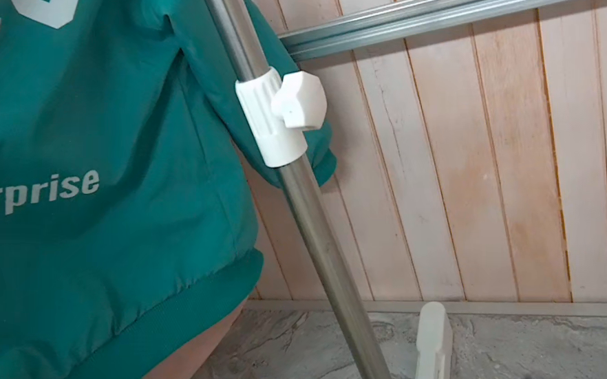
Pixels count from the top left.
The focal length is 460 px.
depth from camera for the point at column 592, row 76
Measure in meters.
0.420 m

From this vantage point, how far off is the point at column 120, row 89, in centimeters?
36.3 cm

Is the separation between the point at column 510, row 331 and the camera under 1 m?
yes

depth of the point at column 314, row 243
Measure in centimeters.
31.0 cm

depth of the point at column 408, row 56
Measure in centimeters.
49.9 cm

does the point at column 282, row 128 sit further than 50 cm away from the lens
no

